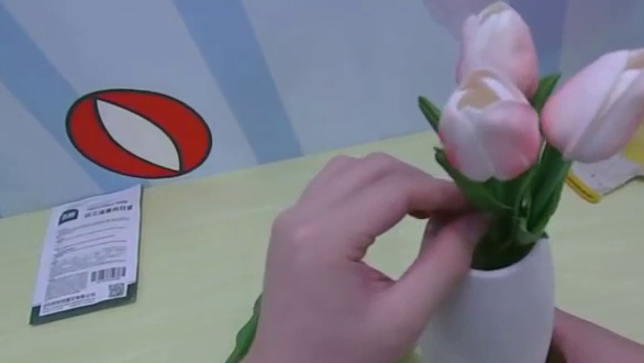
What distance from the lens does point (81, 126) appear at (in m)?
0.609

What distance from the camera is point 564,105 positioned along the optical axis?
0.660 ft

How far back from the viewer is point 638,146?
0.555m

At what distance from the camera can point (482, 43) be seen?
22.3cm

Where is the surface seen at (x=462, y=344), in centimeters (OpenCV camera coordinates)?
(7.7, 9.8, 29.9)

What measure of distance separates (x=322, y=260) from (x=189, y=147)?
0.445m

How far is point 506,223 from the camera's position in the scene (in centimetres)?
25.2

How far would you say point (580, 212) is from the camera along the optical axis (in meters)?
0.523

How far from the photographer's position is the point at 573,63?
58.0 centimetres

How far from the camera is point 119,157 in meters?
0.646

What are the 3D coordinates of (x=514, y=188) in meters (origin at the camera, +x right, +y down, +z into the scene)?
(0.086, 0.004, 0.249)

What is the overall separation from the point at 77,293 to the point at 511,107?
52.7 centimetres

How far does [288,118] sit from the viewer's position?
625 millimetres

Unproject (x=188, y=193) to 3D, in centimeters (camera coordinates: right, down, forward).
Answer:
(-15.0, 1.6, 65.9)
